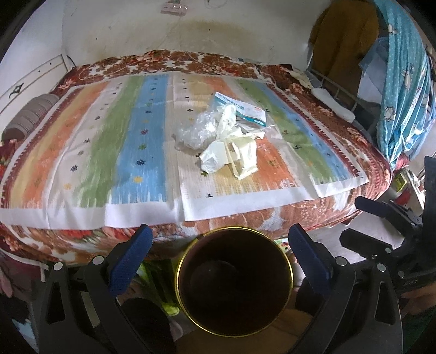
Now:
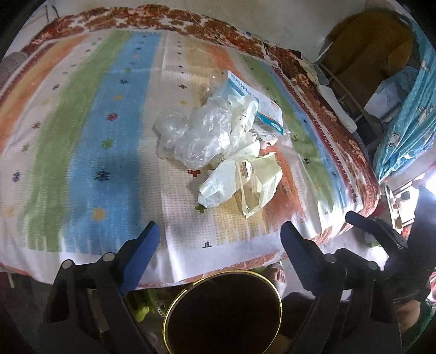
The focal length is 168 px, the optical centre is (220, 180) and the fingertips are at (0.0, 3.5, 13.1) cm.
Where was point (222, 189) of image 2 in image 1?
[215, 156]
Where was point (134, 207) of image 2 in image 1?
[161, 176]
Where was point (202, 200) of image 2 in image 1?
[204, 167]
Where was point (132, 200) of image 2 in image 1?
[160, 173]
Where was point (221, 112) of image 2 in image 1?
[207, 113]
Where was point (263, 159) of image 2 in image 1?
[242, 137]
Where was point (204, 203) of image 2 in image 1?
[206, 169]
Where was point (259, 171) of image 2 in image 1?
[237, 143]
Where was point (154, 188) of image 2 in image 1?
[174, 165]
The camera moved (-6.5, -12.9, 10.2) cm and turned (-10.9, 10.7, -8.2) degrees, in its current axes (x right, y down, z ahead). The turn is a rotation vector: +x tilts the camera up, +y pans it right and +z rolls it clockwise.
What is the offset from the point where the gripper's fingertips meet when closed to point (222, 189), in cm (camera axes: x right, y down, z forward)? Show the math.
Same point in image 1: (215, 156)
Lens distortion: small
With the camera's turn undone = (215, 156) rotated by (10.9, -10.7, 8.2) degrees = (188, 118)
Disparity in y = 118 - 189 = -71 px
Pixels from centre = 118 - 180 = -62 px
Depth = (focal length * move down - pixels from centre * move ahead) / disparity = (168 * (-12.9) - (-62) * 10.2) / (-71) = (-2167.2 - (-632.4)) / (-71) = -1534.8 / (-71) = 21.6 cm
Right of the camera = (x - centre x) * depth / focal length = (222 - 220) * 21.6 / 168 = 0.3 cm
Down from the camera = (y - centre y) * depth / focal length = (189 - 180) * 21.6 / 168 = 1.2 cm
Offset = (right, down, depth) - fingertips = (0.3, 1.2, 21.6) - (0.0, 3.5, 13.1) = (0.3, -2.3, 8.5) cm
Would the fingertips close on that exact spot? no
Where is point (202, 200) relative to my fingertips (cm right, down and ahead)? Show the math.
Same point in image 1: (204, 167)
Lens distortion: small
With the camera's turn undone = (204, 167) rotated by (10.9, -10.7, 8.2) degrees = (175, 128)
Disparity in y = 128 - 200 = -72 px
Pixels from centre = 128 - 180 = -52 px
Depth = (focal length * move down - pixels from centre * move ahead) / disparity = (168 * (-12.9) - (-52) * 10.2) / (-72) = (-2167.2 - (-530.4)) / (-72) = -1636.8 / (-72) = 22.7 cm
Right of the camera = (x - centre x) * depth / focal length = (202 - 220) * 22.7 / 168 = -2.4 cm
Down from the camera = (y - centre y) * depth / focal length = (200 - 180) * 22.7 / 168 = 2.7 cm
Offset = (right, down, depth) - fingertips = (-2.4, 2.7, 22.7) - (0.0, 3.5, 13.1) = (-2.4, -0.8, 9.6) cm
Would the fingertips close on that exact spot? no
